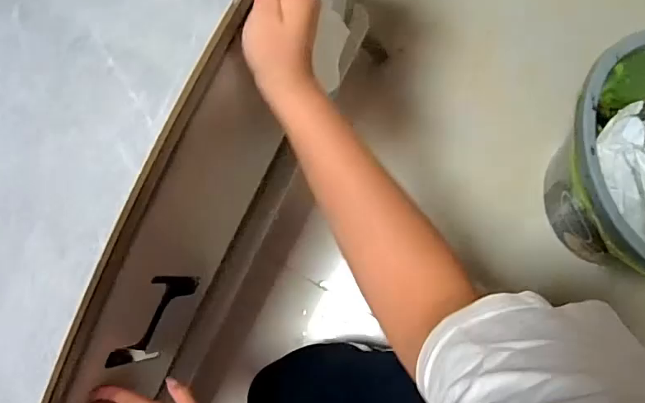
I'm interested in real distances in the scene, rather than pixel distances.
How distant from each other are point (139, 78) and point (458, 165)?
1.808ft

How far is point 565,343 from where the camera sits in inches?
9.09

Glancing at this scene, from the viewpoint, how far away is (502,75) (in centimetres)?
75.0

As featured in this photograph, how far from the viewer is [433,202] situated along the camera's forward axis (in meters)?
0.783

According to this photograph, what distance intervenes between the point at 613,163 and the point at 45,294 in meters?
0.573

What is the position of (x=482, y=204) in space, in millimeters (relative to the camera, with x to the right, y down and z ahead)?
(245, 2, 749)

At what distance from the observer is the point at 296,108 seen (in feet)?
1.154

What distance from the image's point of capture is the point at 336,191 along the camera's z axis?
0.353 meters

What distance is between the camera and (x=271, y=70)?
34.4 cm

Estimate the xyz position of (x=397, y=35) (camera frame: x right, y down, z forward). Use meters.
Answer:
(0.129, -0.278, 0.813)

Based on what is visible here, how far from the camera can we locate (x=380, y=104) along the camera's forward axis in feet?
2.682

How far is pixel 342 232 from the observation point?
0.356 metres

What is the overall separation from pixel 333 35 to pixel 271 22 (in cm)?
17.9

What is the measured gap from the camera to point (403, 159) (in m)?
0.808

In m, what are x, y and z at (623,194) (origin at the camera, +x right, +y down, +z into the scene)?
(0.358, -0.013, 0.522)
